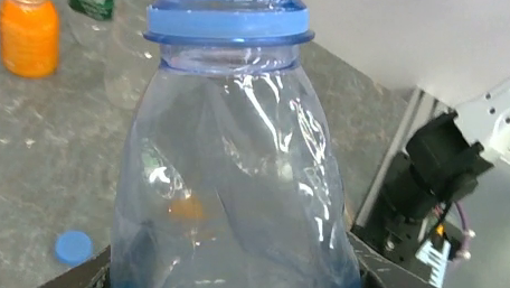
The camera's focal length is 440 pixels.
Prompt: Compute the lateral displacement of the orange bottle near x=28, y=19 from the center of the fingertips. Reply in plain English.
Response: It's 22.9 cm left.

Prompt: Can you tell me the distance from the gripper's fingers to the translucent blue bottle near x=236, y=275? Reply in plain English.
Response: Around 6.5 cm to the translucent blue bottle near x=236, y=275.

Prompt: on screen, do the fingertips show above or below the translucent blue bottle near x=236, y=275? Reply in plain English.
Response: The fingertips appear above the translucent blue bottle near x=236, y=275 in the image.

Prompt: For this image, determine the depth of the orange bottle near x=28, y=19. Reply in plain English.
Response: It's 46.4 cm away.

